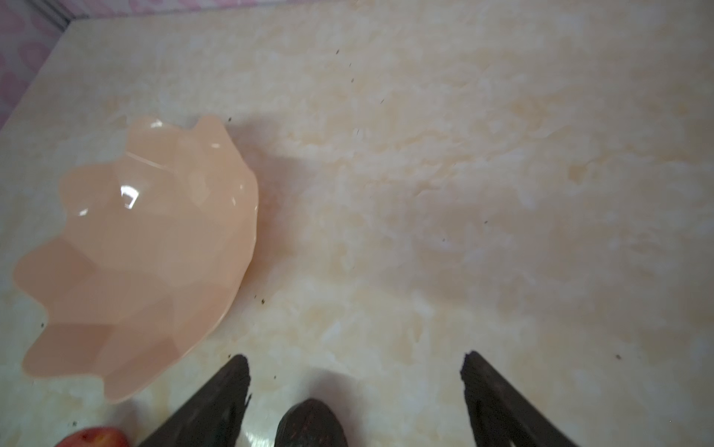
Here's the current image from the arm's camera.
nearest to cam (the spot at 624,150|the peach-pink fruit bowl @ 155,251) = spot at 624,150
depth of the spot at 595,74 (centimetres) = 26.3
depth of the spot at 324,209 (centimetres) = 27.3
